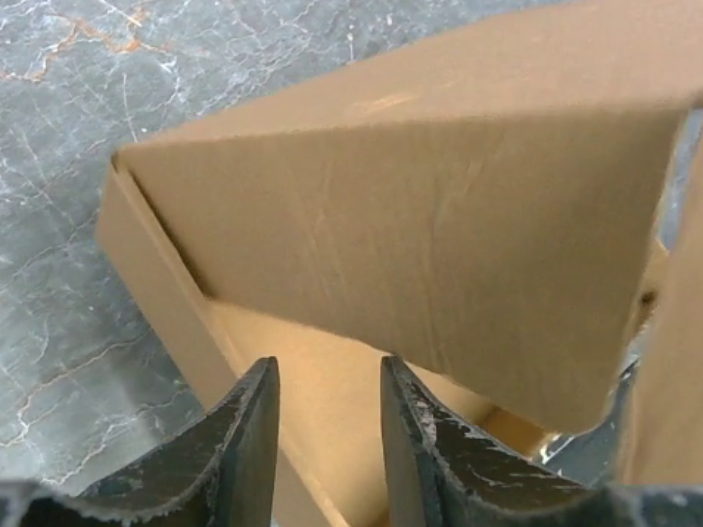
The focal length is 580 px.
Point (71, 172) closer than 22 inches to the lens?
Yes
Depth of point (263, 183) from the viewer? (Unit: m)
0.155 metres
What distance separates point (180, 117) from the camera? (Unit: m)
0.292 metres
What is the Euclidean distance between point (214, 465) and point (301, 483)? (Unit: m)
0.119 metres
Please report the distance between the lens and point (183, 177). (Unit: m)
0.179 metres
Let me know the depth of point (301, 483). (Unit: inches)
7.5 inches
